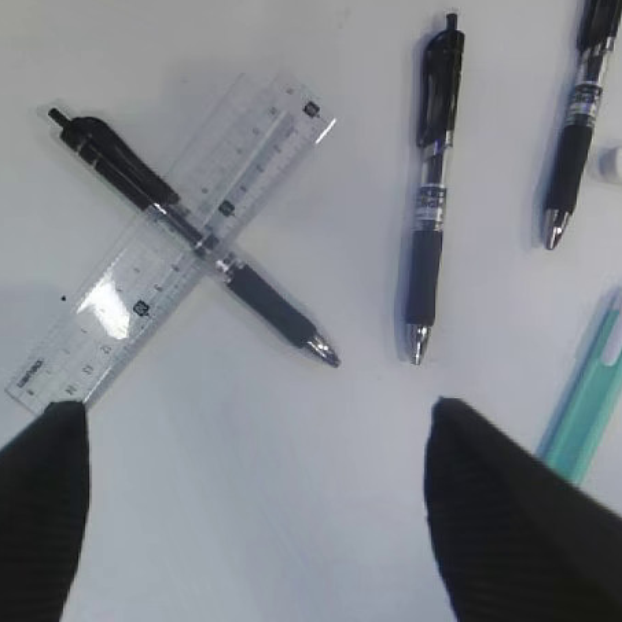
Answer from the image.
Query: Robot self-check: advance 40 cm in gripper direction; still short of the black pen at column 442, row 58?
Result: no
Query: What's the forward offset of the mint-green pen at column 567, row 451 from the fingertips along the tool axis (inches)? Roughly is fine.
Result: 5 in
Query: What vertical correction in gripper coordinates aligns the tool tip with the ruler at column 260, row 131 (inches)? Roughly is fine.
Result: up by 1 in
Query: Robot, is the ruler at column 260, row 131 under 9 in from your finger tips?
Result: yes
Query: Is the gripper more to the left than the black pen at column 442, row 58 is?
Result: yes
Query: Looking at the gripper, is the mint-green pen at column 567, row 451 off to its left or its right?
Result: right
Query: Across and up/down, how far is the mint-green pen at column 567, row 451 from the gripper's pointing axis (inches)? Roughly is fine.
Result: right by 5 in, down by 4 in
